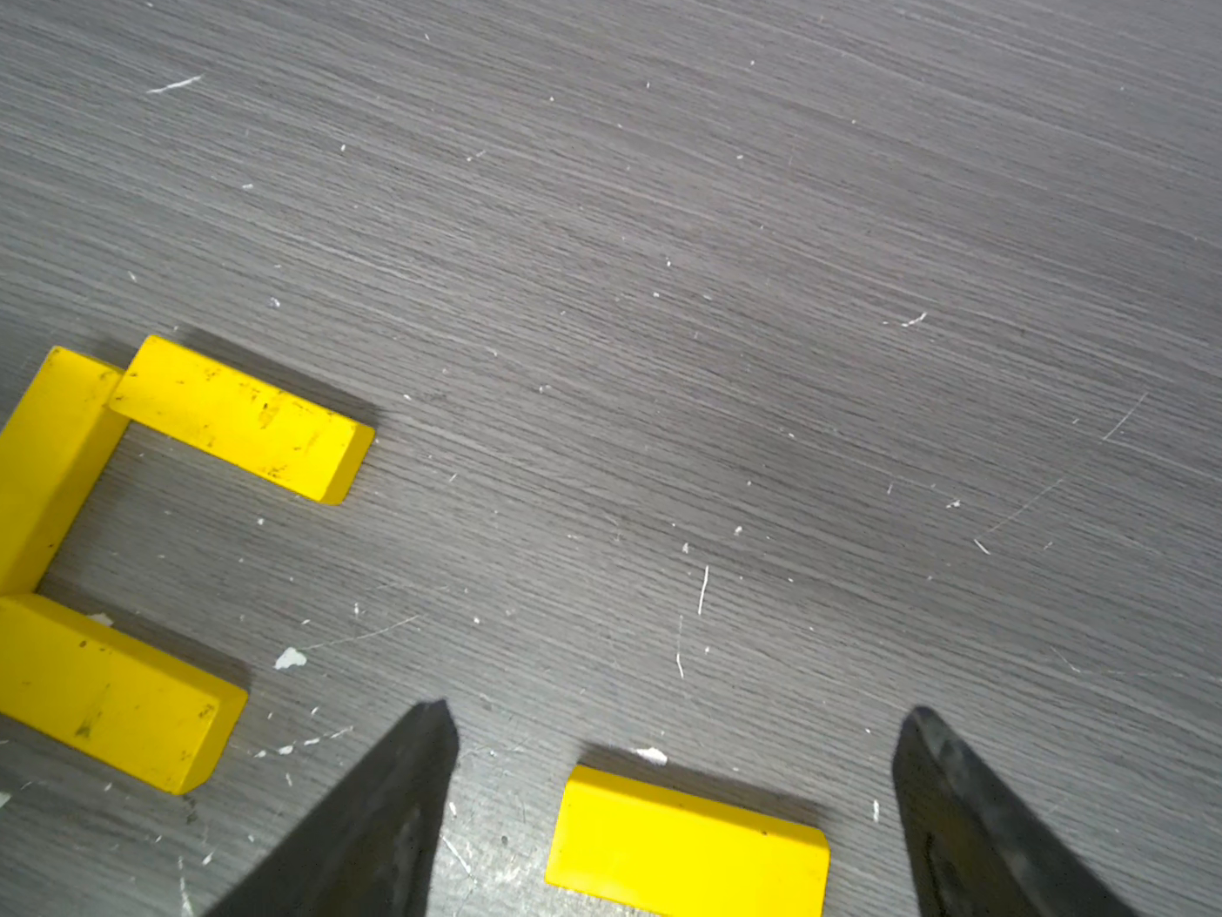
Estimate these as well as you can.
From the lens, the loose block located at [688, 844] is about 188 millimeters away.
Lengthwise, the top block located at [239, 419] comes in at around 97 millimeters.
The top block located at [239, 419] has a depth from the camera of 220 millimeters.
Measured from the camera, the side block located at [13, 487] is 212 millimeters away.
